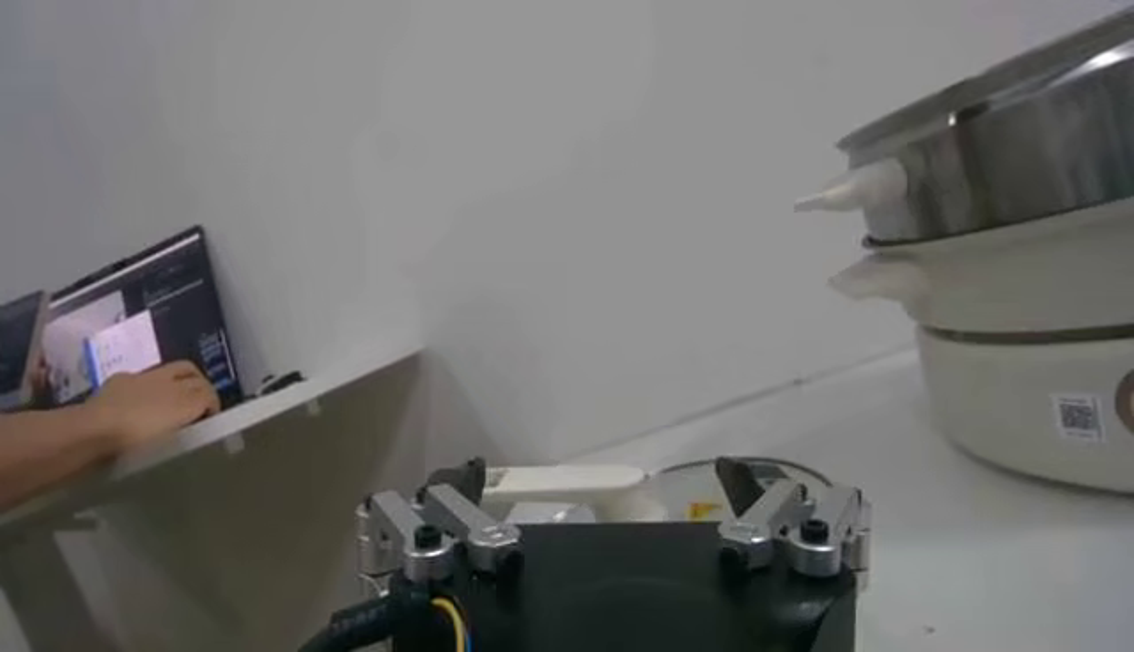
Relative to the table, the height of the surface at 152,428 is 9 inches.
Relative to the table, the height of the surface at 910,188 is 7 inches.
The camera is 9 inches above the table.
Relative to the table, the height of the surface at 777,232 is 7 inches.
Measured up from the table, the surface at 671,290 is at 6 inches.
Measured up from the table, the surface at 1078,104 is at 8 inches.
